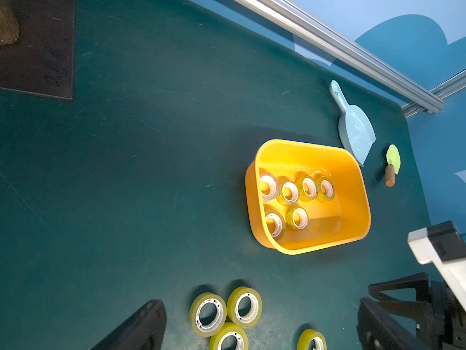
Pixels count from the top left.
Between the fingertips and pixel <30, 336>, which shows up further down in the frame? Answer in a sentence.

Pixel <30, 336> is further down in the frame.

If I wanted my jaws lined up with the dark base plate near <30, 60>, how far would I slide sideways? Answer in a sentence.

To line the gripper up with the dark base plate near <30, 60>, it needs to move 26.7 cm left.

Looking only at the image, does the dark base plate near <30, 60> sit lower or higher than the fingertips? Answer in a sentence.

The dark base plate near <30, 60> is higher in the image.

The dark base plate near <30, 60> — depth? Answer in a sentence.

The dark base plate near <30, 60> is at a depth of 22.6 cm.

